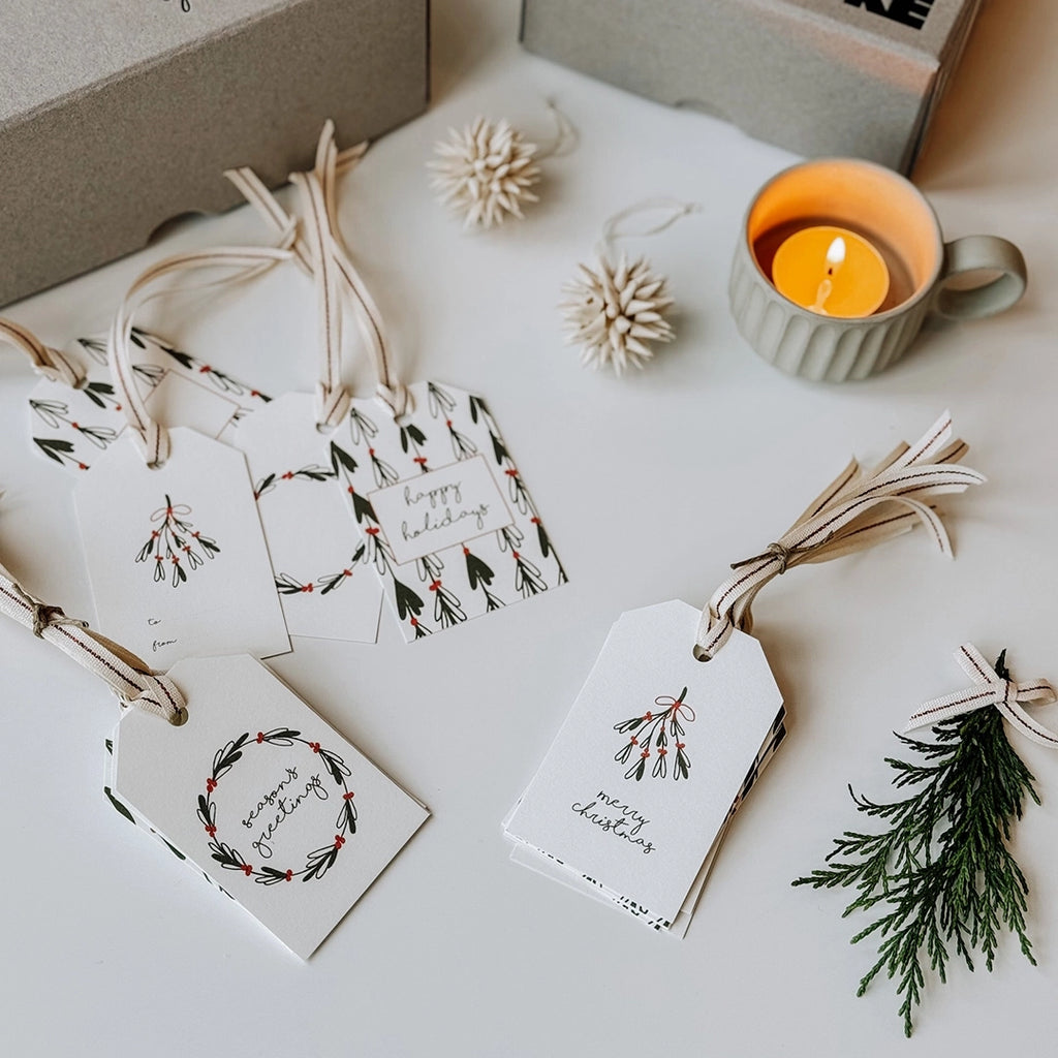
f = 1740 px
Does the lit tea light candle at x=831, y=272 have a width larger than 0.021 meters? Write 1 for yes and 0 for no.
1

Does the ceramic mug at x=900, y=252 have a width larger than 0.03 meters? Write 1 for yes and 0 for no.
1

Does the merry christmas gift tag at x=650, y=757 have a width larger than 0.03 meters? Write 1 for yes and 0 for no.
1

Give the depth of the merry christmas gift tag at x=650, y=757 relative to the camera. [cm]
54

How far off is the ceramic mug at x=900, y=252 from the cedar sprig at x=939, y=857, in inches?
8

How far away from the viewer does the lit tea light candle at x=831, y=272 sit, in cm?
60

